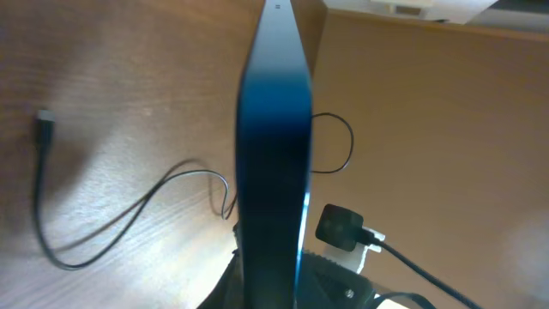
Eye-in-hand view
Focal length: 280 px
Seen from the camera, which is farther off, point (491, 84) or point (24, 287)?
Point (491, 84).
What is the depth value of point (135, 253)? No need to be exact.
About 34 centimeters.
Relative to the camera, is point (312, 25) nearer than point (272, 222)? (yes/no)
No.
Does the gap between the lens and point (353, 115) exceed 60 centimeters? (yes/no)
Yes.
